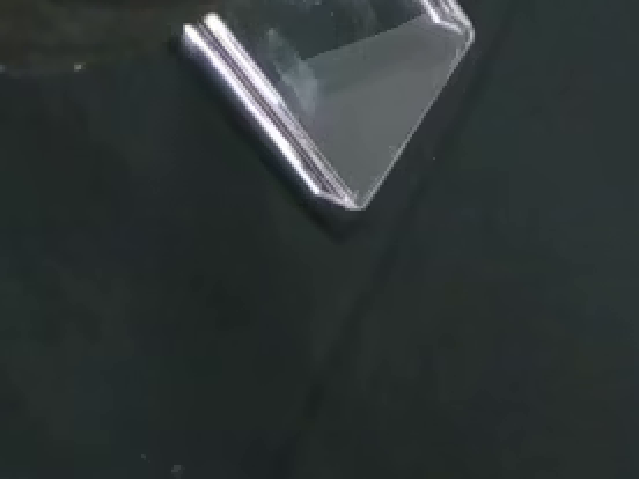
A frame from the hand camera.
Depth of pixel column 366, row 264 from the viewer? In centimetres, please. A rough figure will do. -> 46 cm
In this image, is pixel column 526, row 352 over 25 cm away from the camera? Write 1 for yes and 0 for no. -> 1
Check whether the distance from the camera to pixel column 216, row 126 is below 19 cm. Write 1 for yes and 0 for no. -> 0
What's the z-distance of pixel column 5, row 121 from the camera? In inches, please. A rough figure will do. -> 15 in
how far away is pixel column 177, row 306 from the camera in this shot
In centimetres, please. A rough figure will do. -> 40 cm
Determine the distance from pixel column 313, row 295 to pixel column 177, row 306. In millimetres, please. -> 54 mm
